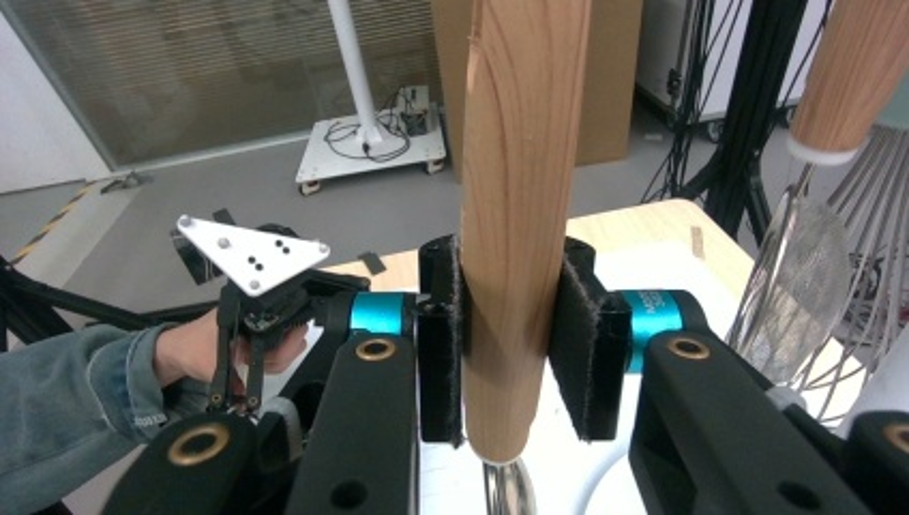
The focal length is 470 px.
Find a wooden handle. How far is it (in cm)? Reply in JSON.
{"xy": [528, 39], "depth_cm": 6.7}
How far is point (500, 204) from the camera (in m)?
0.08
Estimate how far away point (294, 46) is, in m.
2.32
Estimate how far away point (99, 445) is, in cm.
38.1
